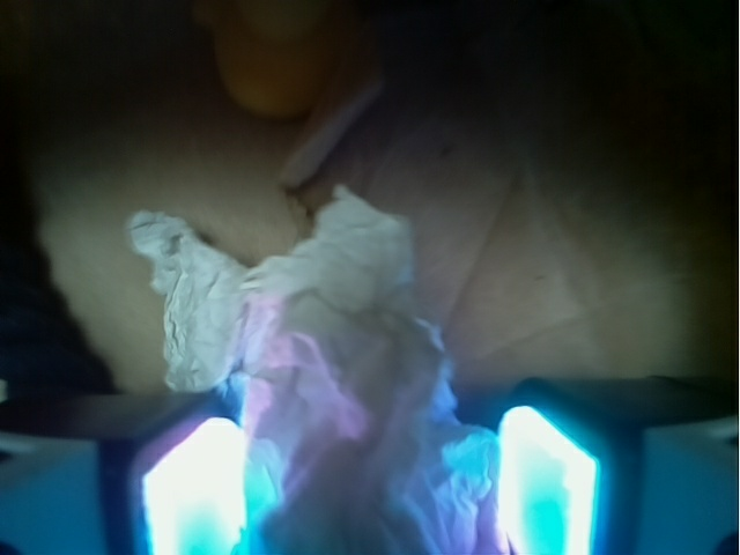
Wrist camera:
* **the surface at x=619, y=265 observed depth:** 8.4 cm
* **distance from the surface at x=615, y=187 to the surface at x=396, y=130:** 5.1 cm
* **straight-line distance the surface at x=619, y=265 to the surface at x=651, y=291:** 1.1 cm
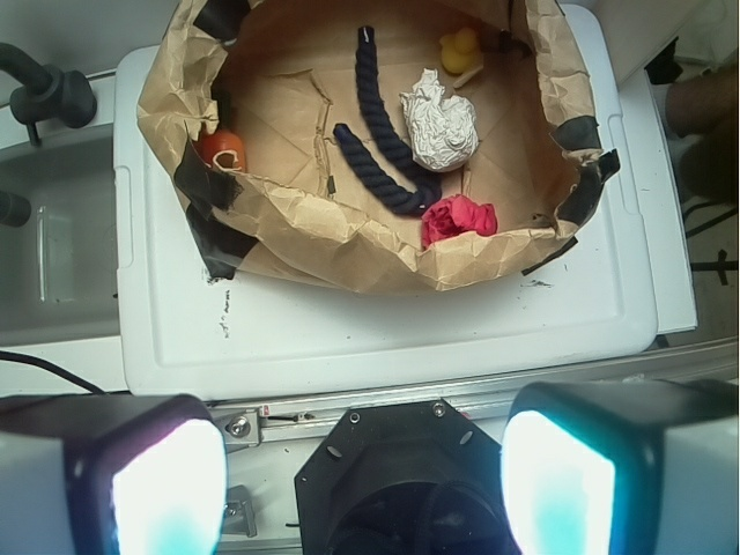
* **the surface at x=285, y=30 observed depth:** 27.4 cm
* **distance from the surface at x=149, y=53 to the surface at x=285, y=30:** 12.4 cm
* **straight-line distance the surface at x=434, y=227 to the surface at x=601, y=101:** 17.8 cm
